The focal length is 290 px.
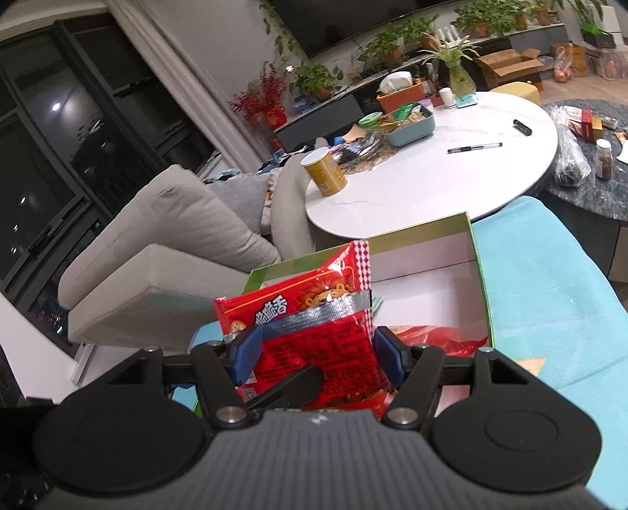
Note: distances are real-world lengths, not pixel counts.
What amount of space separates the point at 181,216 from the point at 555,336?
53.4 centimetres

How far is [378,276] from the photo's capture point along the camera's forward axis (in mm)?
340

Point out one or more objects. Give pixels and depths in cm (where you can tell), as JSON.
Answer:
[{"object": "green-rimmed white box", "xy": [471, 250]}, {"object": "grey sofa", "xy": [165, 243], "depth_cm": 46.0}, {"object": "red snack bag", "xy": [314, 337], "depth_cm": 13.2}]

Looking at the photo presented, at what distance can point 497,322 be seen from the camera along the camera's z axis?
0.748 ft

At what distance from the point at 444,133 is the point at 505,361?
814 millimetres

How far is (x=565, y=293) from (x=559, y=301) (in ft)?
0.04

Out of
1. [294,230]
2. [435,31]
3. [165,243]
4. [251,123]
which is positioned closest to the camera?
[165,243]

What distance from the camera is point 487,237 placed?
11.88 inches

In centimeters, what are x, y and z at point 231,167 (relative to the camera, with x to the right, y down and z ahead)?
(-66.7, -72.8, 213.3)

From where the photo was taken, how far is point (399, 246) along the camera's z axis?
302 millimetres

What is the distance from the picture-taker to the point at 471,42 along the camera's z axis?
1463mm

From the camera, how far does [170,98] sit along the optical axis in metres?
1.82

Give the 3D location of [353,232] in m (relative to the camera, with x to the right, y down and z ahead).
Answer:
(0.077, -0.060, 0.628)

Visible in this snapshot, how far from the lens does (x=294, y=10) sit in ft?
5.18

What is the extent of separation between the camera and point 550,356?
0.18 metres

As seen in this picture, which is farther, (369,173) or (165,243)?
(369,173)

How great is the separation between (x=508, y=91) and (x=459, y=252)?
1476mm

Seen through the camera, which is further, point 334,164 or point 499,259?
point 334,164
